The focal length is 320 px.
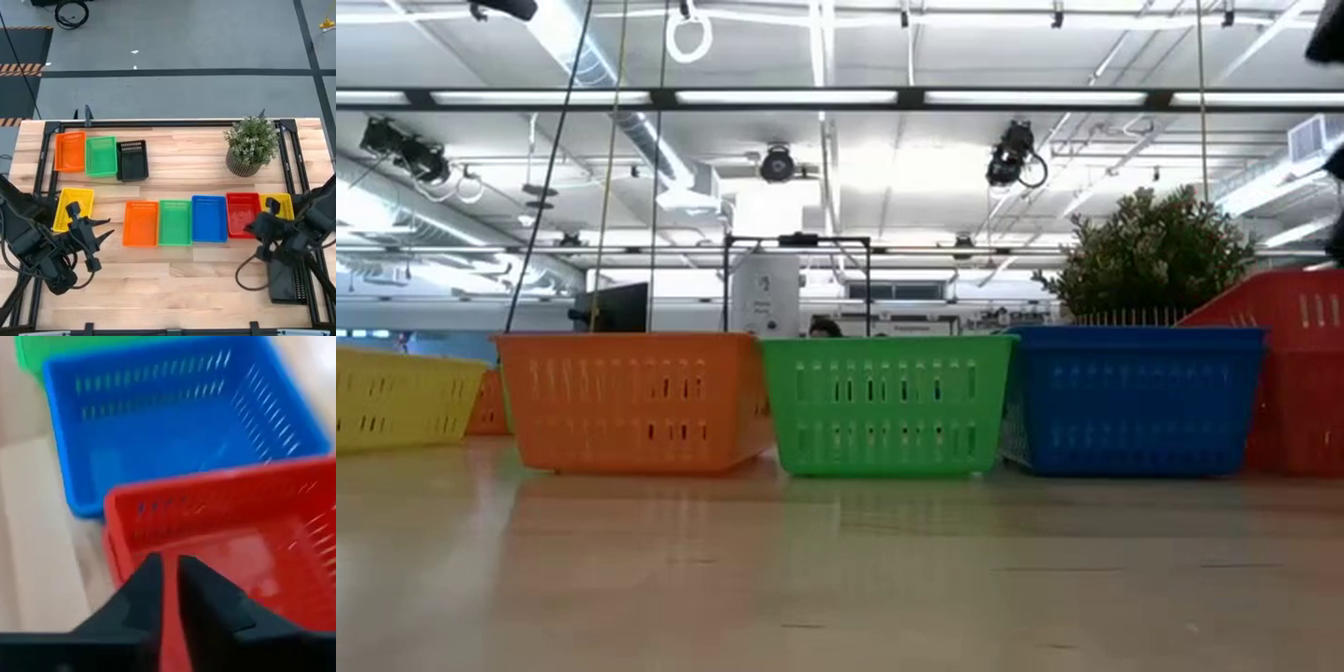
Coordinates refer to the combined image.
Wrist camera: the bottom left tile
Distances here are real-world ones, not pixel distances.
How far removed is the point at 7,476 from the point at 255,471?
0.602ft

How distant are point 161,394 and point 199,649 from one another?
21.4 cm

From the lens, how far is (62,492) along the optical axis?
0.792 feet

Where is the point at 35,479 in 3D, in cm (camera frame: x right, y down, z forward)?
(-10.4, -1.9, 24.3)

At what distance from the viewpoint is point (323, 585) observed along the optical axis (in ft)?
0.734

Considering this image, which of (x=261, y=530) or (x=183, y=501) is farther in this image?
(x=261, y=530)

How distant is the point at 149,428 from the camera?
0.862ft

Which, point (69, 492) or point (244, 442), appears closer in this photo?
point (69, 492)

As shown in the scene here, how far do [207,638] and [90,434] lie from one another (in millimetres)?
213

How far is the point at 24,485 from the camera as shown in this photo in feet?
0.787

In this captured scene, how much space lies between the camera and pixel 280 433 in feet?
0.771

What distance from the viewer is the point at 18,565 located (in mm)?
221

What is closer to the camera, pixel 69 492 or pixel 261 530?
pixel 69 492

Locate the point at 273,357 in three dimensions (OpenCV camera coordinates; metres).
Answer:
(0.071, -0.100, 0.225)

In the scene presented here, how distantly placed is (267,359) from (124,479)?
5.16 inches

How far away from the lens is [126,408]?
10.08 inches

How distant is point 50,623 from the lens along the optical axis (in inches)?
8.22

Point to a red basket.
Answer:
(168, 625)
